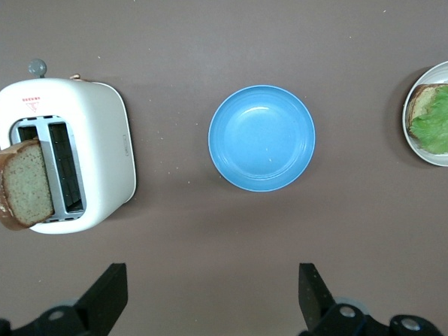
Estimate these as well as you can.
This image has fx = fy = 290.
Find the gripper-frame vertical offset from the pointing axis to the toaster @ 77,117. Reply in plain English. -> Offset is 9.8 cm up.
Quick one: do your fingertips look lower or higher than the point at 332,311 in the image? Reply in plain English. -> In the image, the fingertips appear higher than the point at 332,311.
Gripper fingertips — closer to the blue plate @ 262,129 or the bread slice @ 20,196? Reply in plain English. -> The bread slice.
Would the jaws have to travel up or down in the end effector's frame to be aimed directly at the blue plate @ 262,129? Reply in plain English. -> The gripper should go up.
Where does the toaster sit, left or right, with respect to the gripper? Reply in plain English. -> It's left for the toaster.
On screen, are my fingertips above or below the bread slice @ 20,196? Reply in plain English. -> In the frame, the fingertips are below the bread slice @ 20,196.
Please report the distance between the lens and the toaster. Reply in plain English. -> About 39.3 cm.
